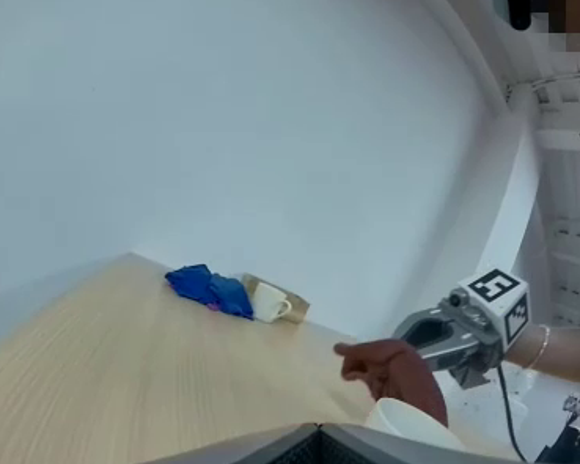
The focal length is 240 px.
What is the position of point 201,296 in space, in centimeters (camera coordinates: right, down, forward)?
(-21.1, 14.4, 53.3)

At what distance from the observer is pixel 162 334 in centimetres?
30.4

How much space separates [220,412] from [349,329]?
3.060 feet

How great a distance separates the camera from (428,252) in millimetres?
1167

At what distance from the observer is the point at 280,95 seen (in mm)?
860

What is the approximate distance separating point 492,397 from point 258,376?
5.097ft

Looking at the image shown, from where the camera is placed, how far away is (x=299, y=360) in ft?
1.434

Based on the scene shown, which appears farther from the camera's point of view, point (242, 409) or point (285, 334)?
point (285, 334)

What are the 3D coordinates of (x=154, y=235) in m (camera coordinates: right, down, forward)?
(-0.434, -0.007, 0.733)

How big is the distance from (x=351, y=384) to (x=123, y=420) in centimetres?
42.7

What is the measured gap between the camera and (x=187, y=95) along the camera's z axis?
749 millimetres

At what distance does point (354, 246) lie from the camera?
1.001m

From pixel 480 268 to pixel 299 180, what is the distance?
3.287 feet

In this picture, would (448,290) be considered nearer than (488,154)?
Yes

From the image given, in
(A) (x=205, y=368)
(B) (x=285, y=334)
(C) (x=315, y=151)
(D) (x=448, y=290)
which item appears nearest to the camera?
(A) (x=205, y=368)

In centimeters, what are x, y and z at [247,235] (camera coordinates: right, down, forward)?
(-14.8, 0.9, 84.1)

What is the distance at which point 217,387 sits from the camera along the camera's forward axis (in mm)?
234

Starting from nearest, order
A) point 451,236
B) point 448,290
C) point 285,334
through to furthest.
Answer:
point 285,334, point 448,290, point 451,236

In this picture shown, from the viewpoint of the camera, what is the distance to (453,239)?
1185 millimetres

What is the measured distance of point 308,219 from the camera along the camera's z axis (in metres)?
0.922

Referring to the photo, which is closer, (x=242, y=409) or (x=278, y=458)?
(x=278, y=458)

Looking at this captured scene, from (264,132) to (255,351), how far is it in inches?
28.56

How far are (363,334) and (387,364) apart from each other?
932mm
